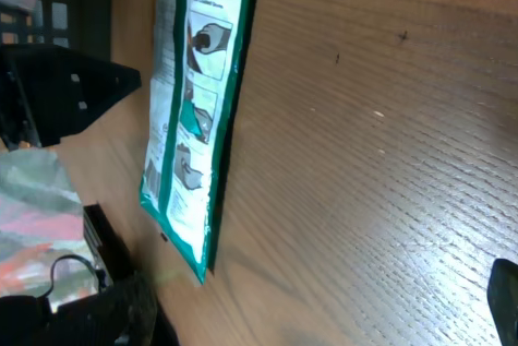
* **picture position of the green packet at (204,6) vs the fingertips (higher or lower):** higher
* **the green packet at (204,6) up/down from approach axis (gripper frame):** 72 millimetres up
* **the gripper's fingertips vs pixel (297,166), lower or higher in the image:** lower
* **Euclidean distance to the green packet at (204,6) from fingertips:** 218 millimetres
